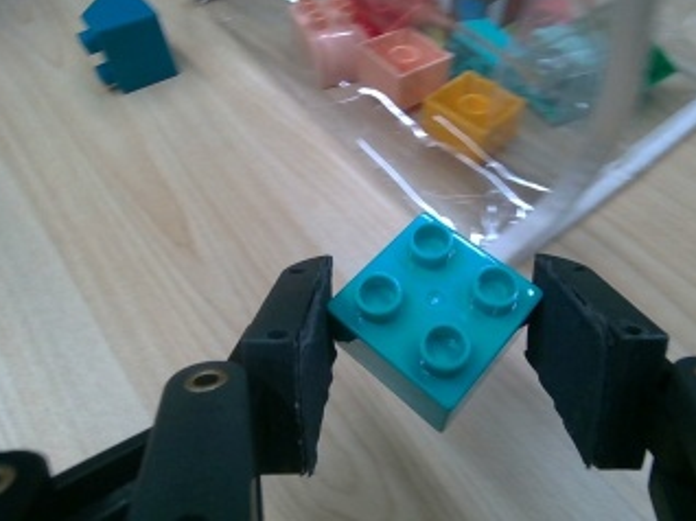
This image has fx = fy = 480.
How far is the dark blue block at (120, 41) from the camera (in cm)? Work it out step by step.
Actual size: about 3.3 cm
Opposite edges: (90, 53), (159, 27)
Size in the image = sqrt((159 - 90)^2 + (53 - 27)^2) = 74 px
Depth = focal length * actual size / size in the image = 480 * 3.3 / 74 = 21.4 cm
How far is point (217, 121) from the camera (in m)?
0.220
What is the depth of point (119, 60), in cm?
21.4
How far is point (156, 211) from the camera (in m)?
0.189
